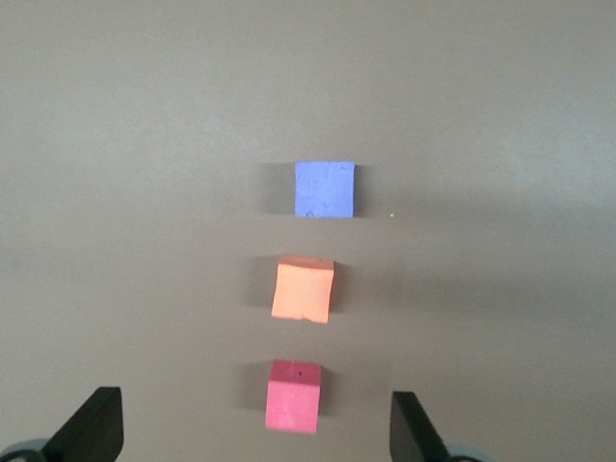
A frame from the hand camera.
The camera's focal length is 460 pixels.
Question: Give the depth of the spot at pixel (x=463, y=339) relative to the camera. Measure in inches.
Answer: 22 inches.

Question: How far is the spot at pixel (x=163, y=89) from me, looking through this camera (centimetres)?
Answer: 53 centimetres.

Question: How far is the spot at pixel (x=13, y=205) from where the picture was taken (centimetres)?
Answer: 55 centimetres.

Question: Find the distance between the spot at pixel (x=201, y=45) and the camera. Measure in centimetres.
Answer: 52 centimetres.

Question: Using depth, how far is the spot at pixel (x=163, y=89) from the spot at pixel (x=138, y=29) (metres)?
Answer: 0.07 metres.

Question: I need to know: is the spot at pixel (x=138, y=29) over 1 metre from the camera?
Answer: No.

